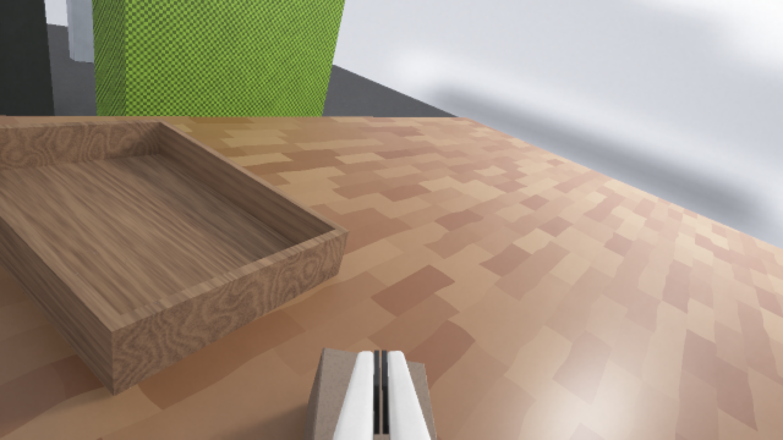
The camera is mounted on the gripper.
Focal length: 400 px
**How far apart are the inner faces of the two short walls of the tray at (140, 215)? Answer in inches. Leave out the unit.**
9.3

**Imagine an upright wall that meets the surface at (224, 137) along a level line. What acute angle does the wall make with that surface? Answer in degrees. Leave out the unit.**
90

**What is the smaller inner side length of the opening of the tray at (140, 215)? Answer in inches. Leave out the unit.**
6.2

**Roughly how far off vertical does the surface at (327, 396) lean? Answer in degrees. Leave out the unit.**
90

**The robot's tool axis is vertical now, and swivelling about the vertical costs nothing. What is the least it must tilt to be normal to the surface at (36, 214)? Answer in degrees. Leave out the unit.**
0

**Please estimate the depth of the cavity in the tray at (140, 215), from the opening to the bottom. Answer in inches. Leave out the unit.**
1.4

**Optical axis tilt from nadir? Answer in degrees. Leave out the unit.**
65

